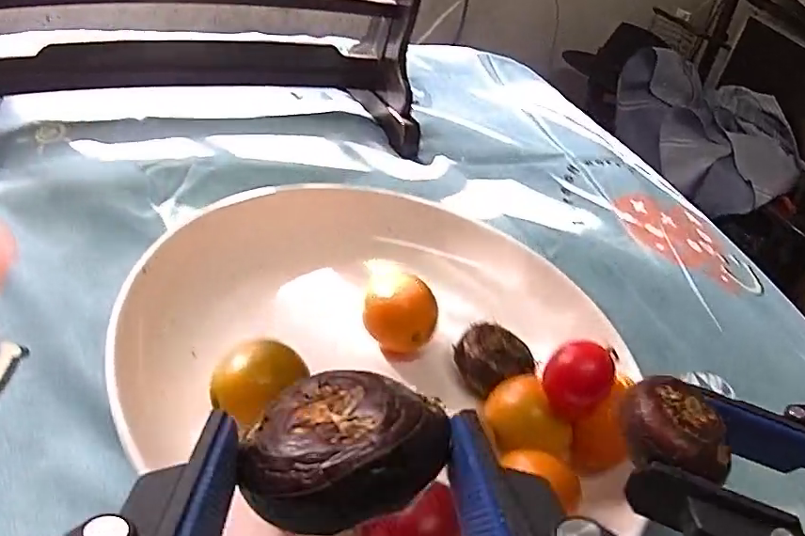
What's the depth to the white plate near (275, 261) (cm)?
31.2 cm
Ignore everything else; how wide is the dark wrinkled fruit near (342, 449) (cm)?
4.5 cm
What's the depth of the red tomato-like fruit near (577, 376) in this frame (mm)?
218 mm
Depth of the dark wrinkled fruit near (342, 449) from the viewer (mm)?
107 mm
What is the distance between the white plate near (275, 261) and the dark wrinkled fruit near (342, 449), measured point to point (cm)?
21.2 cm
